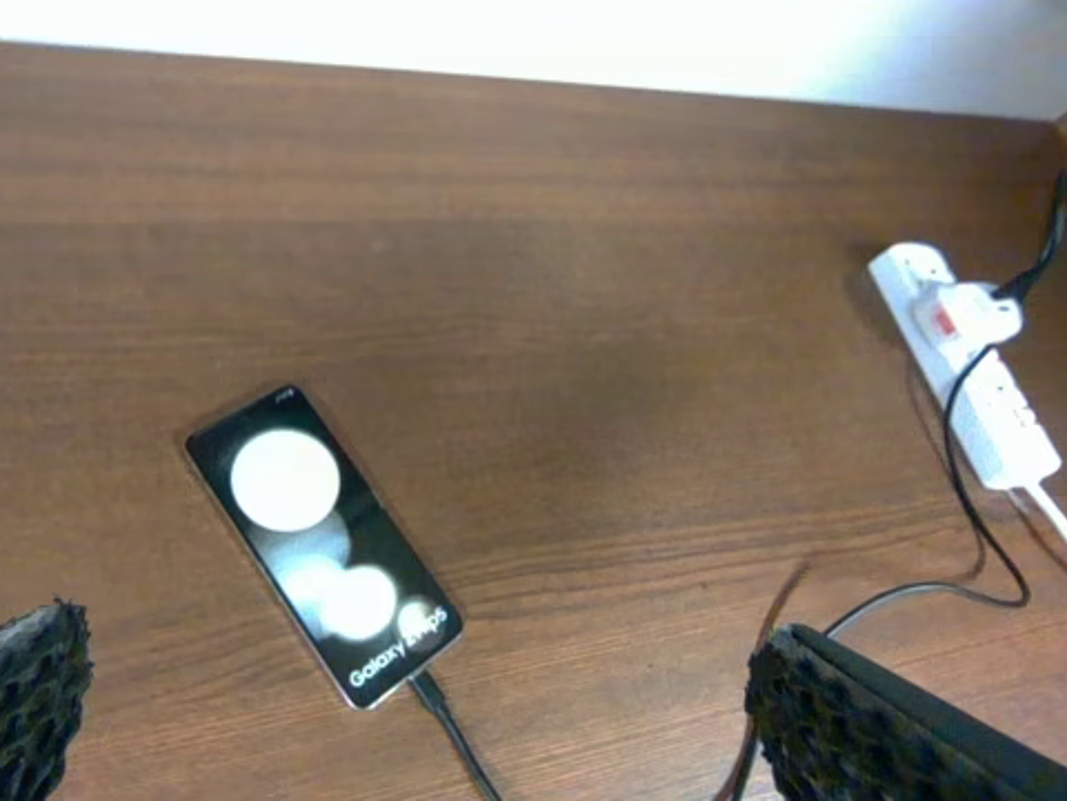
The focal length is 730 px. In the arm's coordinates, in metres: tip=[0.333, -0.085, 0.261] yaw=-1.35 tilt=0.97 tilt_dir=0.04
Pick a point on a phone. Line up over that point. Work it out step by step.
Phone: pixel (372, 610)
Where the gripper would land: (275, 747)
Offset right in the image ≈ 0.041 m
Offset up in the image ≈ 0.064 m
Image right, in the arm's axes = (cos(yaw), sin(yaw)) = (cos(-1.35), sin(-1.35)) = (0.219, -0.976)
Image up, in the arm's axes = (-sin(yaw), cos(yaw)) = (0.976, 0.219)
Move = offset right · image right + offset up · image up = 0.041 · (0.219, -0.976) + 0.064 · (0.976, 0.219) = (0.071, -0.026) m
Goal = tip + move = (0.333, -0.085) + (0.071, -0.026) = (0.404, -0.111) m
Distance to move = √(0.071² + (-0.026)²) = 0.076 m
Already lined up (within 0.02 m)? 0.076 ≥ 0.02, so no
